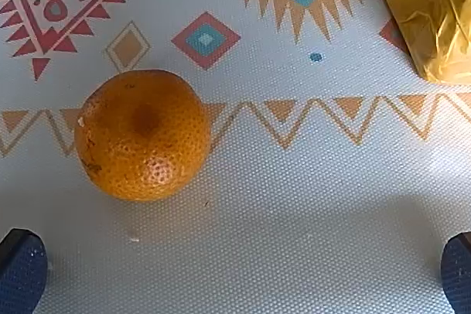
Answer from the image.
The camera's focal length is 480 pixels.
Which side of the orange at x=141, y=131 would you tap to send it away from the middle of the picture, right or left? right
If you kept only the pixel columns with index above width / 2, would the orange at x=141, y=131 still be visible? no
